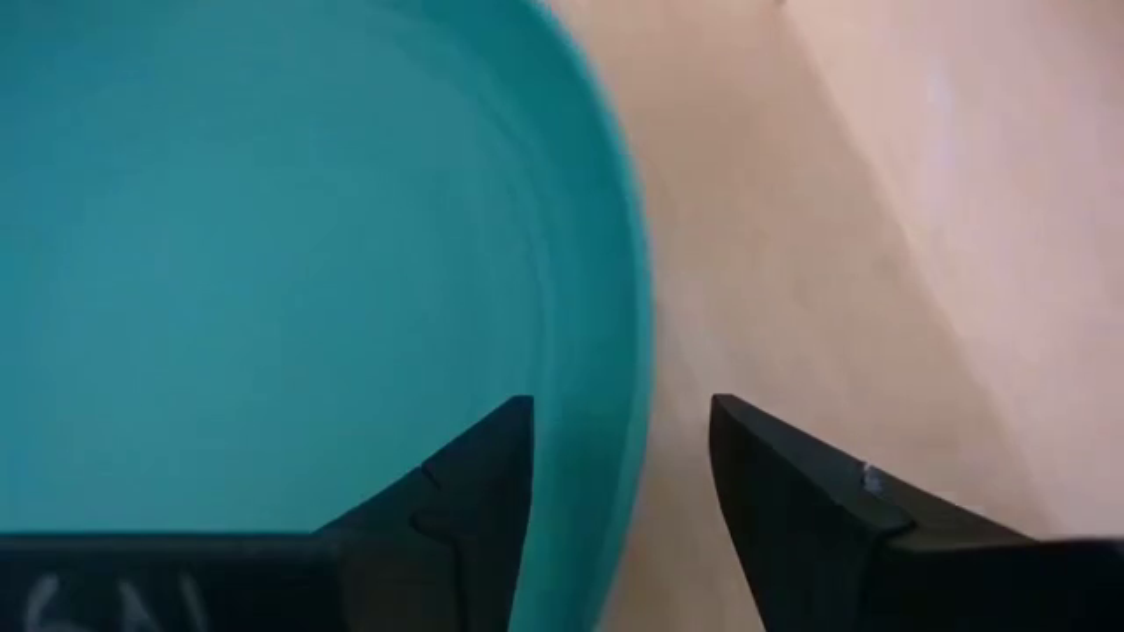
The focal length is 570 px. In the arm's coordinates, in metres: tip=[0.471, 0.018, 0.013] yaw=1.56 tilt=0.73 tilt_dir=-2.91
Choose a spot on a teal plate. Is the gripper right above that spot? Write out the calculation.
Teal plate: at (322, 234)
Spot straight below the gripper: (627, 426)
Gap right in the picture ≈ -0.078 m
Gap up in the picture ≈ 0.051 m
Picture right, in the arm's axes = (cos(yaw), sin(yaw)) = (cos(1.56), sin(1.56)) = (0.011, 1.000)
Picture up, in the arm's axes = (-sin(yaw), cos(yaw)) = (-1.000, 0.011)
Move = gap right * picture right + gap up * picture up = -0.078 * (0.011, 1.000) + 0.051 * (-1.000, 0.011) = (-0.052, -0.077) m
Target = tip + move = (0.471, 0.018) + (-0.052, -0.077) = (0.419, -0.059) m
Length of the move = sqrt((-0.052)^2 + (-0.077)^2) = 0.093 m
Lined up (within 0.02 m)? 0.093 >= 0.02, so no
